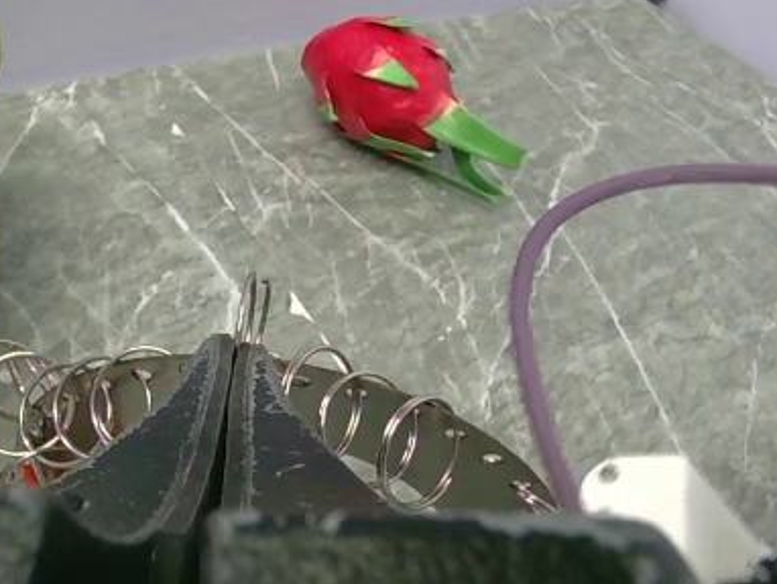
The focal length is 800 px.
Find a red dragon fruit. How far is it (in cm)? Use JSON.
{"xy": [383, 78], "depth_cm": 56.1}
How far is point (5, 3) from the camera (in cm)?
58.3
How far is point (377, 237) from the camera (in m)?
0.556
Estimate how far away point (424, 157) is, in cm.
59.2
